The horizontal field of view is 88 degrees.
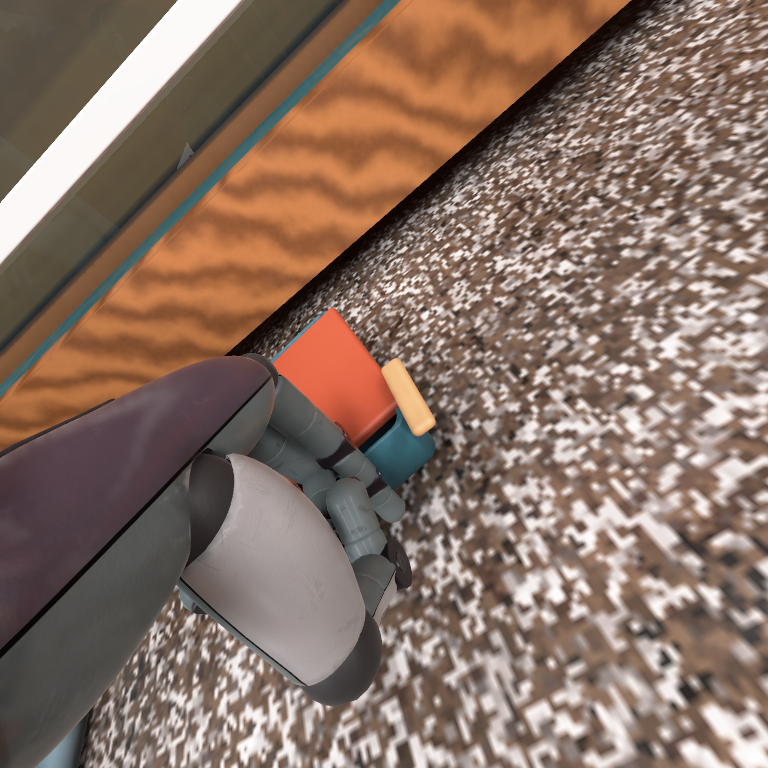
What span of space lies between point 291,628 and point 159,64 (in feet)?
0.989

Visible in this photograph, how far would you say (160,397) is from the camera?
0.276 feet

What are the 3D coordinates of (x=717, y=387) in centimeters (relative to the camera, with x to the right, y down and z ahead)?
(13.6, 0.1, 16.1)

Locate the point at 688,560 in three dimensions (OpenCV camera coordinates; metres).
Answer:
(0.107, 0.062, 0.139)

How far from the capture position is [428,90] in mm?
297

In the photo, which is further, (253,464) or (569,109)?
(569,109)

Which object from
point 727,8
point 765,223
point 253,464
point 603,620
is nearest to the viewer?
point 253,464

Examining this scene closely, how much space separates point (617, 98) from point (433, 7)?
0.151 metres

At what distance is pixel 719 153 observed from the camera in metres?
0.220

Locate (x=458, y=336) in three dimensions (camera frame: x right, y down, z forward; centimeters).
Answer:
(4.9, -3.1, 26.0)

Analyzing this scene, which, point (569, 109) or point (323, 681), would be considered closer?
point (323, 681)

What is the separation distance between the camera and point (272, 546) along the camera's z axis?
0.078 metres

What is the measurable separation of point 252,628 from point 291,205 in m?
0.310

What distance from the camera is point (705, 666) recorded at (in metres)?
0.123

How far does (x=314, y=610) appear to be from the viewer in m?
0.083

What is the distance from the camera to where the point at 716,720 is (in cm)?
11.7

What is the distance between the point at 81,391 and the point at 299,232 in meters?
0.246

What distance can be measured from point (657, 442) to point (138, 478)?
0.598 ft

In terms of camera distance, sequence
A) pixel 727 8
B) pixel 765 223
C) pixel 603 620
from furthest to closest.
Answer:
pixel 727 8, pixel 765 223, pixel 603 620

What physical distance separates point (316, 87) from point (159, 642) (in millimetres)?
408

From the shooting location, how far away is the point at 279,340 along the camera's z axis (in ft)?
1.310

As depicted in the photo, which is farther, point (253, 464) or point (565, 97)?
point (565, 97)

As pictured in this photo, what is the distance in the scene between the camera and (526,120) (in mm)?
354
